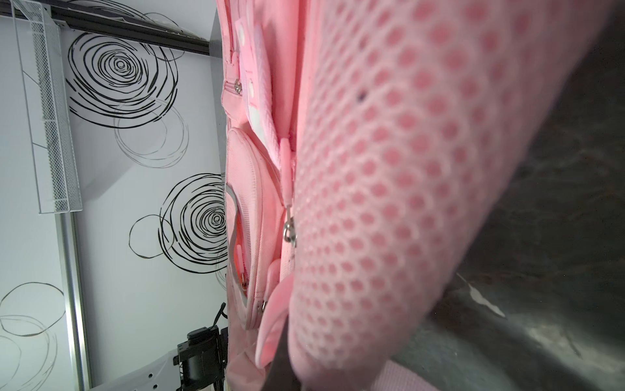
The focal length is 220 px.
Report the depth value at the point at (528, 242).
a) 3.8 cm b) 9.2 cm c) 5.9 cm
b) 9.2 cm
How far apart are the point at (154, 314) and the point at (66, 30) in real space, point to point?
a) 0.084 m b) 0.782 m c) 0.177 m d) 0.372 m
b) 0.782 m
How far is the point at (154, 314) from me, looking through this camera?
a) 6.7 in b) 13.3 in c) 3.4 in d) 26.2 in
d) 26.2 in
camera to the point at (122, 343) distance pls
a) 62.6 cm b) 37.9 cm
a) 62.6 cm
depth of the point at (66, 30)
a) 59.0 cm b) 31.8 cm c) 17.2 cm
a) 59.0 cm
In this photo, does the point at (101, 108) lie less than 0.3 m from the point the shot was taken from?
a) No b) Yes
a) No
